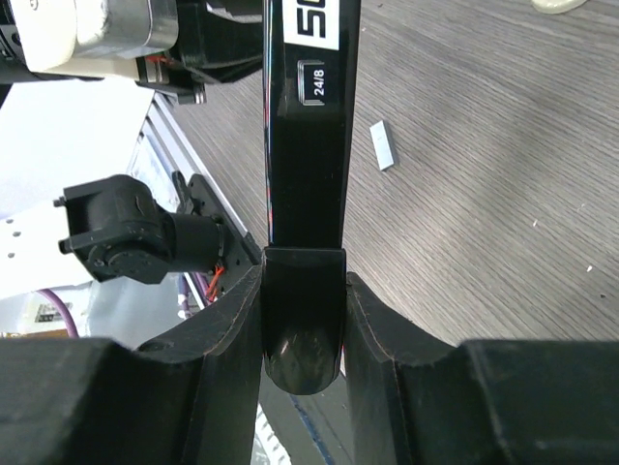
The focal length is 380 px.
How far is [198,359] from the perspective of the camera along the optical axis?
6.0cm

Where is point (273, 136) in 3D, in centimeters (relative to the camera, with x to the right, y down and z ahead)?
(-1.1, -2.8, 11.2)

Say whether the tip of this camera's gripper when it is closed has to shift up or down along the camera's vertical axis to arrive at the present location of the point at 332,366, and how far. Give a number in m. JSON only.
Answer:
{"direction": "down", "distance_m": 0.027}

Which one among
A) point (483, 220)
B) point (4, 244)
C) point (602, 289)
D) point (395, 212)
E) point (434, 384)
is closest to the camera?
point (434, 384)

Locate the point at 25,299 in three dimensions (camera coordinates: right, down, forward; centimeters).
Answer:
(-43.1, 10.2, 56.6)

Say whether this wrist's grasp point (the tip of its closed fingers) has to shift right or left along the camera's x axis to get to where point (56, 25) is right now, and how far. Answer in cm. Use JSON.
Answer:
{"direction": "left", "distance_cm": 6.6}

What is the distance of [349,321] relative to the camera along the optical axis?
12.1 cm

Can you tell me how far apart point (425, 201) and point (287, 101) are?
0.172 metres

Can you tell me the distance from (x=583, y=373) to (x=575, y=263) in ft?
0.650

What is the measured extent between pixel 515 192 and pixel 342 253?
0.148m

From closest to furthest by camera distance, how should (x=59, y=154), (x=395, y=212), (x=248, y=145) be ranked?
(x=395, y=212) → (x=248, y=145) → (x=59, y=154)

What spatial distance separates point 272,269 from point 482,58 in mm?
205

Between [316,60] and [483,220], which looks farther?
[483,220]

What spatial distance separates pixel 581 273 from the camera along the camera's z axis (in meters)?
0.193

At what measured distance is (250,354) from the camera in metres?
0.108

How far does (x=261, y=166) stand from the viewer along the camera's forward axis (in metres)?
0.387

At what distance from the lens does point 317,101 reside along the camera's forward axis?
108 mm

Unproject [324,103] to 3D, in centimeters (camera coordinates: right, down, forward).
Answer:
(0.4, -3.7, 10.9)

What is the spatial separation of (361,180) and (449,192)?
74 millimetres

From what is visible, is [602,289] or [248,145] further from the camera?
[248,145]

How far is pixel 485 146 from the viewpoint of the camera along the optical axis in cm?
23.1

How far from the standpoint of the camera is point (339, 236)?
0.120m

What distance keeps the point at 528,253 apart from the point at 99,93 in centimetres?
59.0

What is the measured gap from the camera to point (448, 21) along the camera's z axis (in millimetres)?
254

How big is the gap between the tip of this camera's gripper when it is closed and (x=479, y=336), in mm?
137

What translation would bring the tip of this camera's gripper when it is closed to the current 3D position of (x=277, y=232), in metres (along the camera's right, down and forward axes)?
(-0.008, -0.018, -0.029)

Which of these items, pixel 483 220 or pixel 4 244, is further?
pixel 4 244
